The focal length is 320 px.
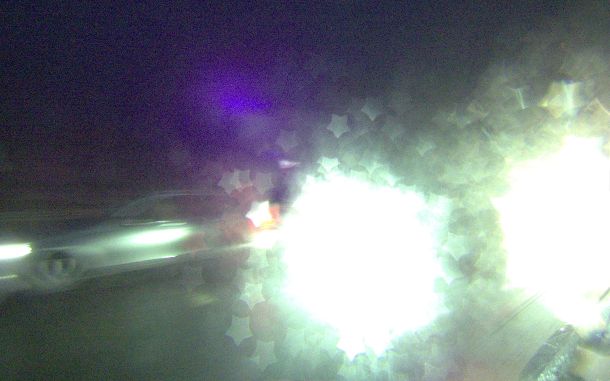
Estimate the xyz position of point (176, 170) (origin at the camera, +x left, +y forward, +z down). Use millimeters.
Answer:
(12153, 30737, -1521)

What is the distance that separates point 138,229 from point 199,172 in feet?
91.9

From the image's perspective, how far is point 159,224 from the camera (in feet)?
17.2

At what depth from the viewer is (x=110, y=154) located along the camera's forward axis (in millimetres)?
42976

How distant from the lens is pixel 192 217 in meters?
5.58

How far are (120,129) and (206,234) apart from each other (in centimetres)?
4695

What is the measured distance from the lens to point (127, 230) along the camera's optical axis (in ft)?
16.1

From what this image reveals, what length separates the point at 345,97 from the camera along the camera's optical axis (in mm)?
1222

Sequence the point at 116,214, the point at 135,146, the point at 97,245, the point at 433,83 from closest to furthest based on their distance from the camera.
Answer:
the point at 433,83 → the point at 97,245 → the point at 116,214 → the point at 135,146

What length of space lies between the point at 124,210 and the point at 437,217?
4692mm

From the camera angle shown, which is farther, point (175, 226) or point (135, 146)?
point (135, 146)

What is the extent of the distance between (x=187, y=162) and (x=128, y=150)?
20.6m

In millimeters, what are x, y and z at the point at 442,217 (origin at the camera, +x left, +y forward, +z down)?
(-1734, 3852, 359)

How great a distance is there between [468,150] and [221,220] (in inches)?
2518

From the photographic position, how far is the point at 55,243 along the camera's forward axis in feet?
15.4

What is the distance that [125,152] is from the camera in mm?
45182

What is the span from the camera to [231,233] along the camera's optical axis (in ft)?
19.8

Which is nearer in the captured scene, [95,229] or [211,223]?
[95,229]

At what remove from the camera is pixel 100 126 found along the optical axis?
4260cm

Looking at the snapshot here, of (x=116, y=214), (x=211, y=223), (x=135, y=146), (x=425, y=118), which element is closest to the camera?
(x=116, y=214)

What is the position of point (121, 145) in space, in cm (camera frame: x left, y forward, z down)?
(2442, 4285, -539)

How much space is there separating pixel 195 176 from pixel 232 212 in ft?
88.6

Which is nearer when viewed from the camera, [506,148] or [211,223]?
[211,223]
